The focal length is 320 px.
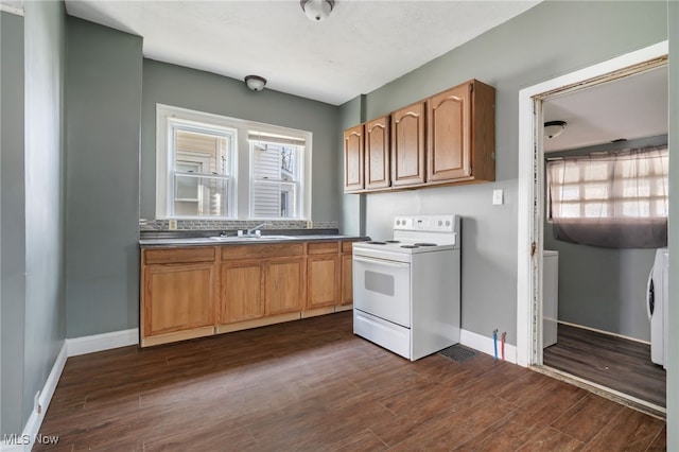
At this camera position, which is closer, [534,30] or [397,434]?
[397,434]

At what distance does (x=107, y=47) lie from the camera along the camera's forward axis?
8.87ft

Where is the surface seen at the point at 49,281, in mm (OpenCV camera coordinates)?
(-1788, 343, 1984)

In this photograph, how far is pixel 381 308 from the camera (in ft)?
9.06

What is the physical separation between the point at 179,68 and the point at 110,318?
8.26 feet

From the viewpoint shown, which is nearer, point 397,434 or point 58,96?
point 397,434

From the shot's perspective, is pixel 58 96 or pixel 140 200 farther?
pixel 140 200

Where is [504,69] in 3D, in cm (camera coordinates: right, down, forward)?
(131, -124, 255)

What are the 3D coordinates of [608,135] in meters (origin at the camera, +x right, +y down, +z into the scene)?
(2.87, -0.97, 3.44)

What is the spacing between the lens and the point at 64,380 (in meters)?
2.15

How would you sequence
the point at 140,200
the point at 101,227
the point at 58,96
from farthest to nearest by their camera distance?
1. the point at 140,200
2. the point at 101,227
3. the point at 58,96

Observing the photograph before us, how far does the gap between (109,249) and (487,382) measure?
3.09 meters

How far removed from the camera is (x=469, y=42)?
111 inches

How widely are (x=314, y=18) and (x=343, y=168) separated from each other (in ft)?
7.24

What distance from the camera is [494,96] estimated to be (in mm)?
2611

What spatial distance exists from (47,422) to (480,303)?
2937 millimetres

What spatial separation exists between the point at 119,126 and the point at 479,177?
3006mm

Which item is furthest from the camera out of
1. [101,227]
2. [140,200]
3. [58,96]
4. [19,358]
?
[140,200]

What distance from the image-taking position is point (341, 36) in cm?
277

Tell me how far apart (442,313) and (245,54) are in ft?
9.83

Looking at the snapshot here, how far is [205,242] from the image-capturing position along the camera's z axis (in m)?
2.93

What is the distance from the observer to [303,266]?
3479mm

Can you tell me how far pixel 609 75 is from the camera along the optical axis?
2008mm
